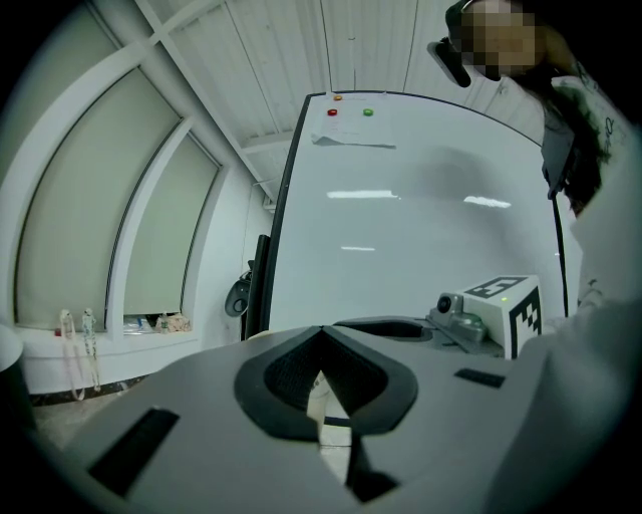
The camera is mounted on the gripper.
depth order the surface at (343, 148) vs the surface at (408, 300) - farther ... the surface at (343, 148)
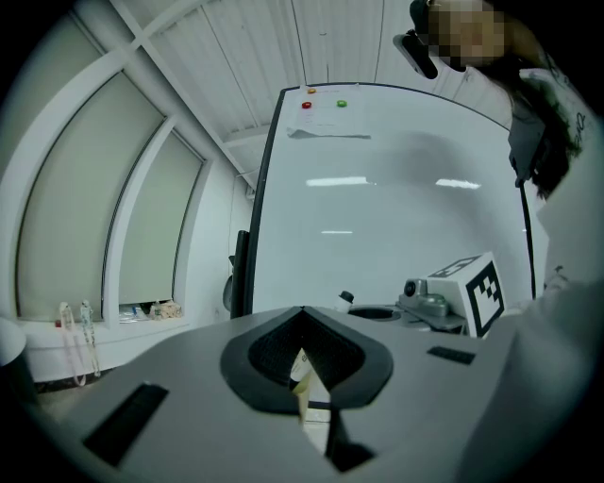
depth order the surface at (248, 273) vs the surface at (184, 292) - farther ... the surface at (184, 292)
